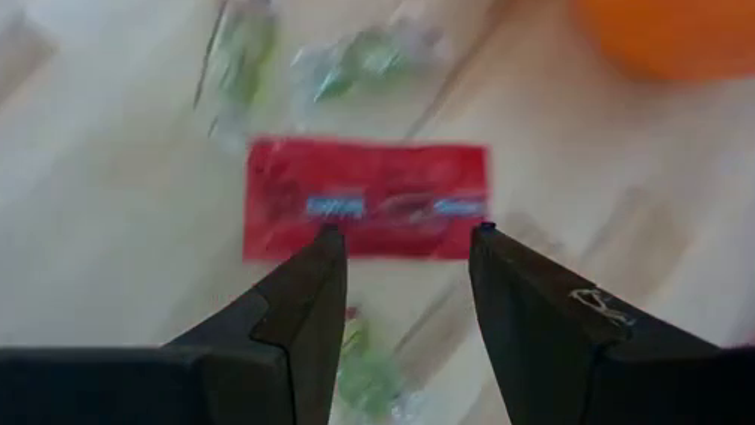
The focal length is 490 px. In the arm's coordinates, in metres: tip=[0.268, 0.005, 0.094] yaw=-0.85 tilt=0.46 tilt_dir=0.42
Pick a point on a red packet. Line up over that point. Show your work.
Red packet: pixel (365, 199)
Spot straight below the gripper: (353, 226)
Gap right in the image ≈ 0.005 m
Gap up in the image ≈ 0.012 m
Image right, in the arm's axes = (cos(yaw), sin(yaw)) = (cos(-0.85), sin(-0.85)) = (0.660, -0.751)
Image up, in the arm's axes = (-sin(yaw), cos(yaw)) = (0.751, 0.660)
Move = gap right * image right + gap up * image up = 0.005 * (0.660, -0.751) + 0.012 * (0.751, 0.660) = (0.012, 0.004) m
Target = tip + move = (0.268, 0.005) + (0.012, 0.004) = (0.280, 0.009) m
Length of the move = sqrt(0.012^2 + 0.004^2) = 0.013 m
Lined up already (within 0.02 m)? 0.013 < 0.02, so yes
